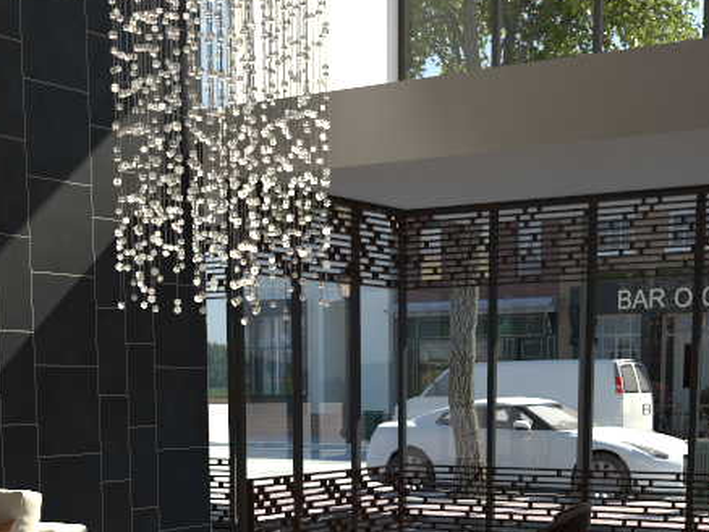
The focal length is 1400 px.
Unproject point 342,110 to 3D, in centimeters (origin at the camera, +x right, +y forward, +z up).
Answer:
(-8, 990, 100)

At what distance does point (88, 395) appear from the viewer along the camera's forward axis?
354 inches

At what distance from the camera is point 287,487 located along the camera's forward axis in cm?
1064

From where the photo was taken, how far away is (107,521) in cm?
905

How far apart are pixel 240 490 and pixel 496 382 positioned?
2608mm

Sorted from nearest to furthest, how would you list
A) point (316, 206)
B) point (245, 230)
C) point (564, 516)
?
1. point (564, 516)
2. point (245, 230)
3. point (316, 206)

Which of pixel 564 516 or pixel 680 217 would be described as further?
pixel 680 217

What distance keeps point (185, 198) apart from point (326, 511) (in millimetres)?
2754

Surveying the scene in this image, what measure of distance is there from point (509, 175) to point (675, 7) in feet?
6.49

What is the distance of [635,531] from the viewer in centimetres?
1091

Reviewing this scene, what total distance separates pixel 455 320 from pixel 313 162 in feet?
8.30

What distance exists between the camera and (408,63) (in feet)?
40.6

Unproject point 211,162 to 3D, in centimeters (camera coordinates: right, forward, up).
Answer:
(-81, 828, 56)

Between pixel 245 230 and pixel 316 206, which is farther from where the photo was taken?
pixel 316 206

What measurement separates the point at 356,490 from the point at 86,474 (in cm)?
305

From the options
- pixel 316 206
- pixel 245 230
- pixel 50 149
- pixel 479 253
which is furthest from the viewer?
pixel 479 253

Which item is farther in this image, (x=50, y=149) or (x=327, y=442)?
(x=327, y=442)

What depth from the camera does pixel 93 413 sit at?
902cm

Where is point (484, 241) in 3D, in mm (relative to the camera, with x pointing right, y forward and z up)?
(1067, 11865, 177)

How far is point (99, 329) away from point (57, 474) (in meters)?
1.00

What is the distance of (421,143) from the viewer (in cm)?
955

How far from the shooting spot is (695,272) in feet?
35.6

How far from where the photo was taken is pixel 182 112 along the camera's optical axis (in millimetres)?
9992
